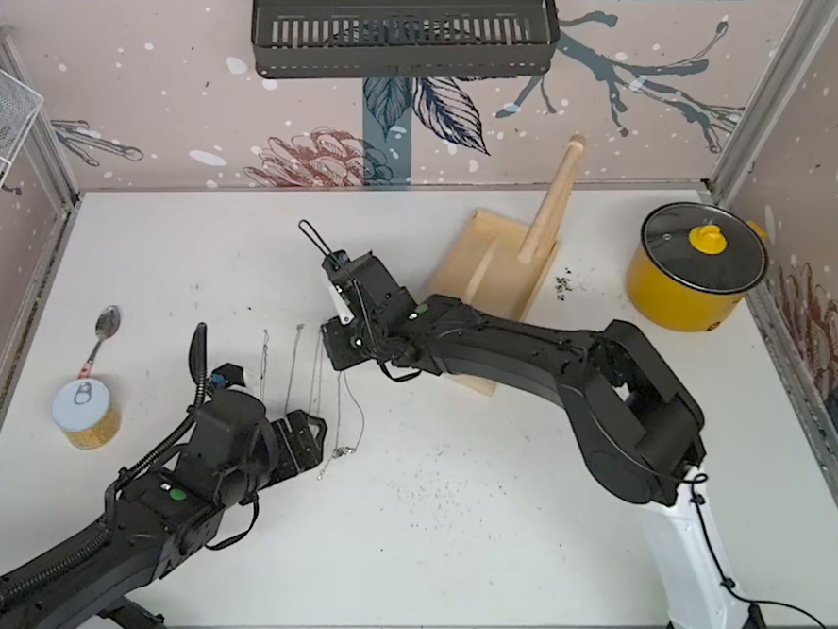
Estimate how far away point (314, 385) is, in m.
0.98
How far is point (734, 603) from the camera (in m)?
0.64
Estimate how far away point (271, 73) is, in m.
0.93
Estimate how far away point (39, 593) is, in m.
0.49
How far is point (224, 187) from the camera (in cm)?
127.1
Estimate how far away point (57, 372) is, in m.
1.00
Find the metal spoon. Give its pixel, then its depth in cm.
(108, 321), 103.6 cm
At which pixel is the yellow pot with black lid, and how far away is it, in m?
(695, 263), 0.971 m
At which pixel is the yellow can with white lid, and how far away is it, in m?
(82, 409), 0.907 m
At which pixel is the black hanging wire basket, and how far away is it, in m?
(363, 25), 1.069 m
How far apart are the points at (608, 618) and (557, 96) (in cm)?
76.0
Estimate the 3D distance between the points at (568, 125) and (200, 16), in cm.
63.2
